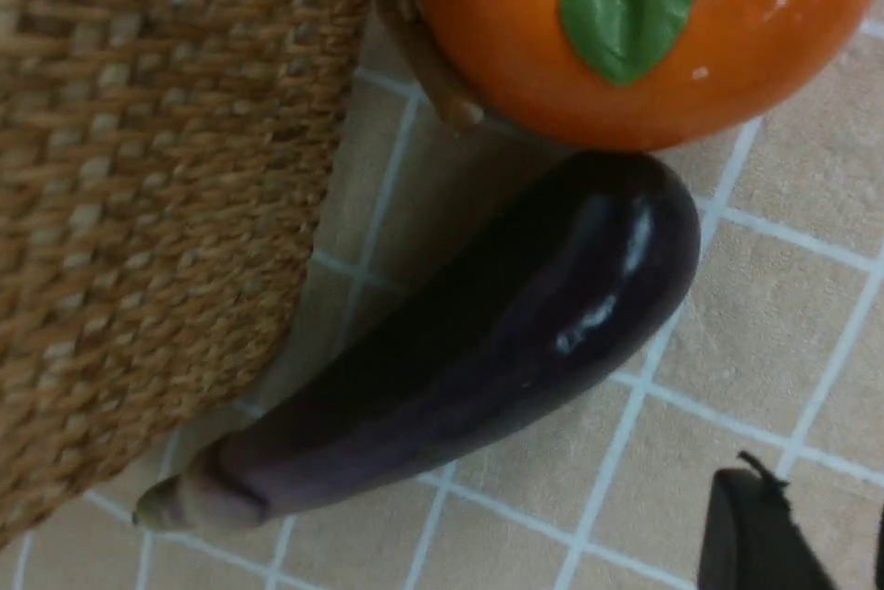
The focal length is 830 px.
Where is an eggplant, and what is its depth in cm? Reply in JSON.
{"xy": [554, 294], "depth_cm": 16.0}
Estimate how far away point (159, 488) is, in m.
0.23
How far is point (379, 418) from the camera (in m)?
0.18
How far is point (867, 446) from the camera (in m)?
0.20
